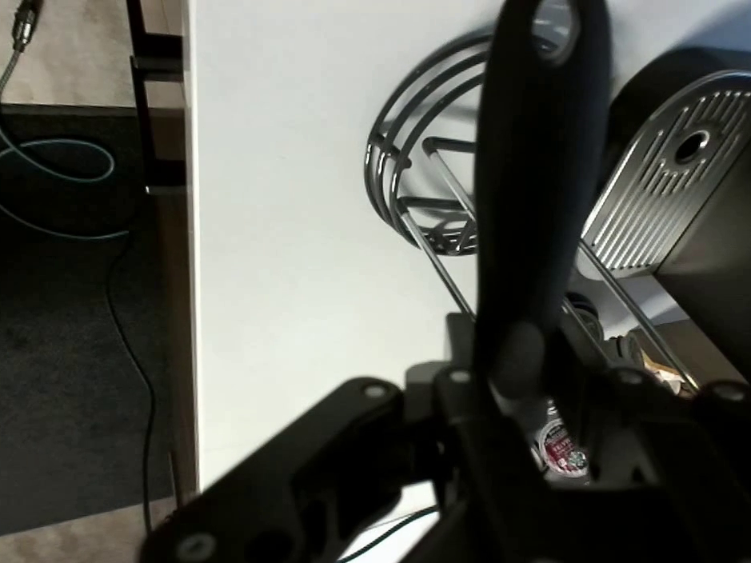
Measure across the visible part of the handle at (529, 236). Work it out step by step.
Actual size ≈ 8.6 cm
Opposite edges: (512, 396), (550, 54)
Apparent size = √((550 − 512)² + (396 − 54)²) = 344 px
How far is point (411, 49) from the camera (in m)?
0.345
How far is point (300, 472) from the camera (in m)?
0.095
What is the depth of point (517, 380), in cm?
15.7
